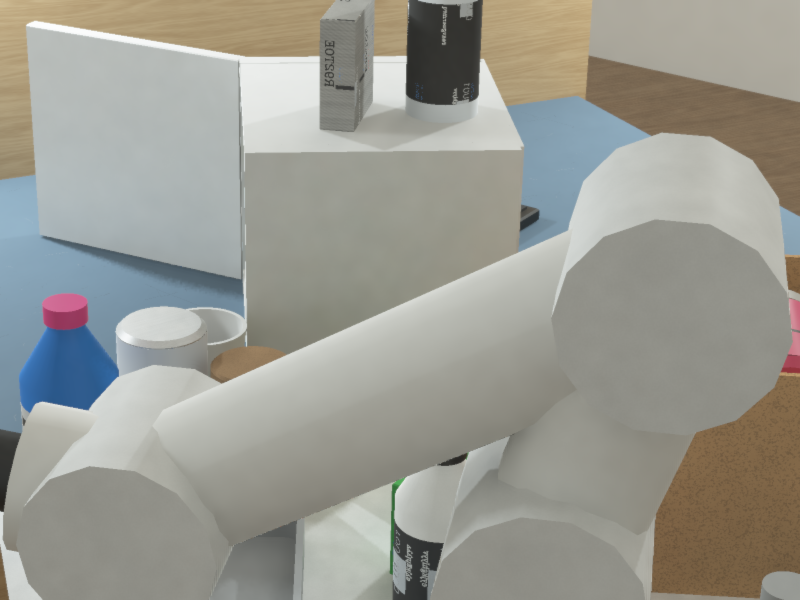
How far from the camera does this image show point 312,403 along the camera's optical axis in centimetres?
91.3

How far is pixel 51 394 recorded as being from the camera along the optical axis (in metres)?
1.197

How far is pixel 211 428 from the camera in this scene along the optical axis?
37.03 inches

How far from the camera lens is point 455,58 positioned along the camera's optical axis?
142.2 cm

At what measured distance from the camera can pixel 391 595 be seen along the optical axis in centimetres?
121.2

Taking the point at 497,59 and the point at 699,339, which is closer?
the point at 699,339

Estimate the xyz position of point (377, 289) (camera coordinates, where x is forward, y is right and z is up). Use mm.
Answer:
(1427, -18, 8)

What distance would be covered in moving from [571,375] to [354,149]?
0.575m

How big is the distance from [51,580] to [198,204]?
0.737 meters

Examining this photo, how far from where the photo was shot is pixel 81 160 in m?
1.700

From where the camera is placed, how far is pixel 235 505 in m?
0.941

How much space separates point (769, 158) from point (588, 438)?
3589 millimetres

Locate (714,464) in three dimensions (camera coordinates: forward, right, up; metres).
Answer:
(1.178, 0.206, -0.108)

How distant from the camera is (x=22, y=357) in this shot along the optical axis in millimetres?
1522

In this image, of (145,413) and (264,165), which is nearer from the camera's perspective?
(145,413)

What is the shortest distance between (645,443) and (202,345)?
50.5 cm

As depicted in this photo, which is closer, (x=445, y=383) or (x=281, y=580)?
(x=445, y=383)
